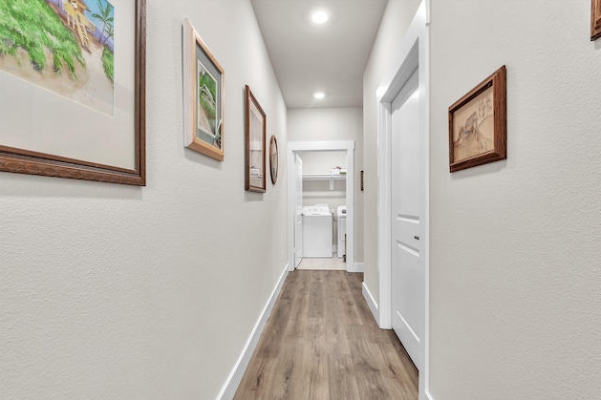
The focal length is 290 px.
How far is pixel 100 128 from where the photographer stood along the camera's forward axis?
2.17ft

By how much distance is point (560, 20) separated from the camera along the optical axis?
653 mm

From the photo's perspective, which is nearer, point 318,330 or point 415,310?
point 415,310

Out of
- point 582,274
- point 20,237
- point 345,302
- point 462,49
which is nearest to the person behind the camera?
point 20,237

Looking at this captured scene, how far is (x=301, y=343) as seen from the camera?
7.22 feet

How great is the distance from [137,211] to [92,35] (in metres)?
0.43

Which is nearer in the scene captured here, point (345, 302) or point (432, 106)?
point (432, 106)

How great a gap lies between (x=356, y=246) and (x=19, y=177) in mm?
4277

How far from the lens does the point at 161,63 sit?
93 cm

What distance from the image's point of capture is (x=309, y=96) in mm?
4100

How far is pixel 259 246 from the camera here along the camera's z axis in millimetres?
2353

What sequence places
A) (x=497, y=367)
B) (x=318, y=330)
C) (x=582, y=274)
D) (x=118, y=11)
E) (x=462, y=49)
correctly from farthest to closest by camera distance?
(x=318, y=330), (x=462, y=49), (x=497, y=367), (x=118, y=11), (x=582, y=274)

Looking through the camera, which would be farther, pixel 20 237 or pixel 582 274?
pixel 582 274

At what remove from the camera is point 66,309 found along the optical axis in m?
0.58

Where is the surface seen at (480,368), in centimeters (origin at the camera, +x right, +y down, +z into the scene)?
(62, 58, 98)

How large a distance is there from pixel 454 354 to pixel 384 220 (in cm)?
136

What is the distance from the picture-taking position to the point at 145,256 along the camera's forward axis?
84cm

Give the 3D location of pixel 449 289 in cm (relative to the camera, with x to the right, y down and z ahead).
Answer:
(63, 38, 120)

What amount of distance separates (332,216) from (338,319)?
123 inches

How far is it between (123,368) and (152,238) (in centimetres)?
35

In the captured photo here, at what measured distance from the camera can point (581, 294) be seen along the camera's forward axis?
606 mm

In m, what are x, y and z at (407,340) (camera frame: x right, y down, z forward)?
(0.76, 0.99, 2.02)

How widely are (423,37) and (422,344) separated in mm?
1551
